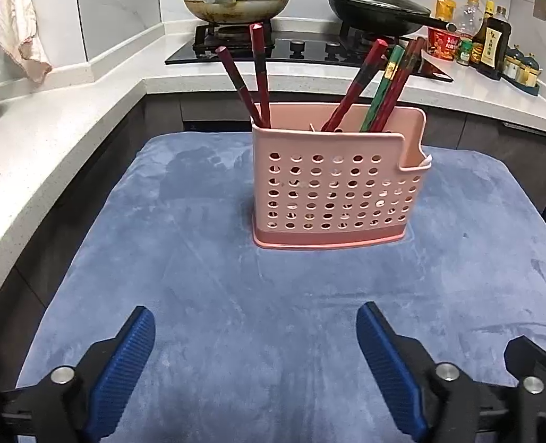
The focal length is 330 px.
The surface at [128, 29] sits 0.79 metres from the camera.
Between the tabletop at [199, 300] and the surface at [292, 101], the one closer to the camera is the tabletop at [199, 300].
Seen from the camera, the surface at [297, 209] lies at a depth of 0.33 metres.
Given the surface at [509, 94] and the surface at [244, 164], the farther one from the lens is the surface at [509, 94].
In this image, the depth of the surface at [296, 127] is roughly 0.33 metres.
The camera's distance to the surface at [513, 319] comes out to 0.29 metres.
